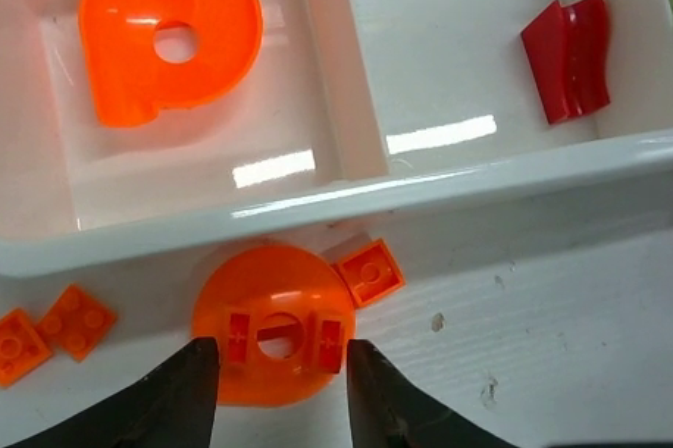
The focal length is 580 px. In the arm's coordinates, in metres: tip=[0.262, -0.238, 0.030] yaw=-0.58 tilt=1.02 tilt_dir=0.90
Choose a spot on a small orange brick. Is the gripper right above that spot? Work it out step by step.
Small orange brick: at (78, 320)
Spot straight below the gripper: (287, 351)
Error right in the image ≈ -0.057 m
Error up in the image ≈ 0.009 m
Image right, in the arm's axes = (cos(yaw), sin(yaw)) = (cos(-0.58), sin(-0.58)) = (0.836, -0.548)
Image up, in the arm's axes = (-sin(yaw), cos(yaw)) = (0.548, 0.836)
Move = error right × image right + error up × image up = -0.057 × (0.836, -0.548) + 0.009 × (0.548, 0.836) = (-0.043, 0.039) m
Target = tip + move = (0.262, -0.238) + (-0.043, 0.039) = (0.219, -0.199) m
Length of the move = √((-0.043)² + 0.039²) = 0.058 m
Lined up (within 0.02 m)? 0.058 ≥ 0.02, so no
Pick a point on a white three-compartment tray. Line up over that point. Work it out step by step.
White three-compartment tray: at (310, 125)
Spot straight below the gripper: (287, 351)
Error right in the image ≈ 0.008 m
Error up in the image ≈ 0.068 m
Image right, in the arm's axes = (cos(yaw), sin(yaw)) = (cos(-0.58), sin(-0.58)) = (0.836, -0.548)
Image up, in the arm's axes = (-sin(yaw), cos(yaw)) = (0.548, 0.836)
Move = error right × image right + error up × image up = 0.008 × (0.836, -0.548) + 0.068 × (0.548, 0.836) = (0.044, 0.052) m
Target = tip + move = (0.262, -0.238) + (0.044, 0.052) = (0.306, -0.186) m
Length of the move = √(0.044² + 0.052²) = 0.068 m
Lined up before the move (within 0.02 m)? 0.068 ≥ 0.02, so no
